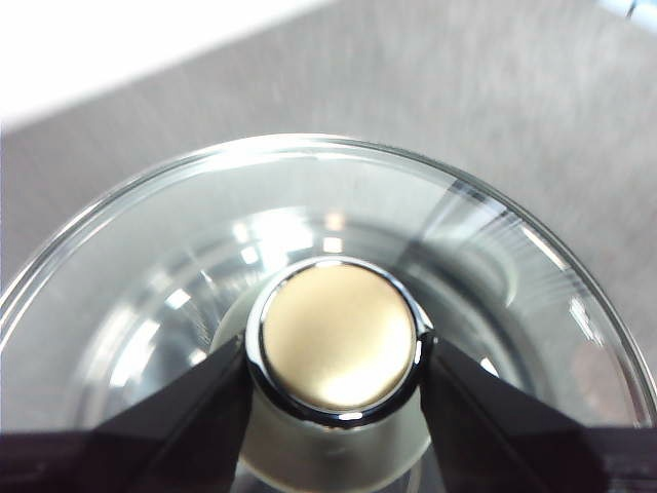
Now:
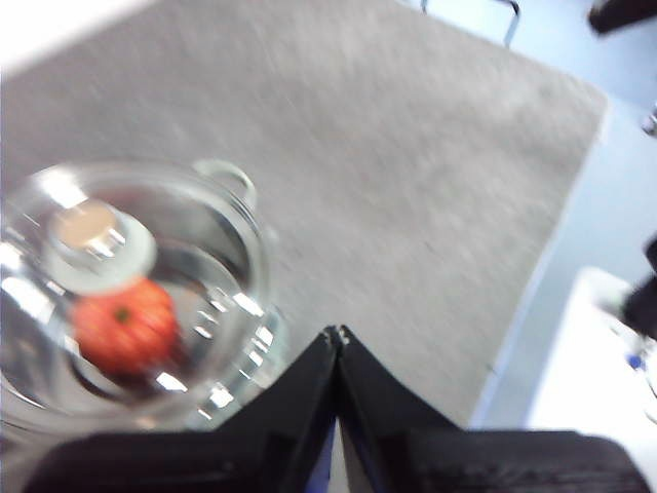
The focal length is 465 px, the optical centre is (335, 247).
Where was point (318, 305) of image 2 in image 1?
hidden
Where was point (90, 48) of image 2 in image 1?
[277, 39]
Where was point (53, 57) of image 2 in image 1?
[237, 43]
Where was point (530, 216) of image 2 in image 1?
out of view
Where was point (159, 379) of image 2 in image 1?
out of view
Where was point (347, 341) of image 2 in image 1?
on the gripper
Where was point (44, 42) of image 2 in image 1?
[229, 26]
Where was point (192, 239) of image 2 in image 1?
hidden
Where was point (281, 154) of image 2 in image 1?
hidden
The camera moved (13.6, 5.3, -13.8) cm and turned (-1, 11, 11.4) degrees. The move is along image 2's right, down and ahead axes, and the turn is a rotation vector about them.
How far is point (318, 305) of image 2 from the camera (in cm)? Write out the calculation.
In image 1: hidden, so can't triangulate
Depth by eye ≈ 52.1 cm
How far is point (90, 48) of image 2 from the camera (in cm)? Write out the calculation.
In image 1: (277, 39)
Lens distortion: small
Without the rotation = (277, 39) rotated by (1, -11, -11.4) degrees = (138, 44)
Shift in x = 138 - 90 = 48 px
Pixels from centre = 138 - 335 = -197 px
Depth = (focal length * move right - pixels from centre * move ahead) / shift = (465 * 13.6 - (-197) * (-13.8)) / 48 = (6324 - 2718.6) / 48 = 3605.4 / 48 = 75.1 cm
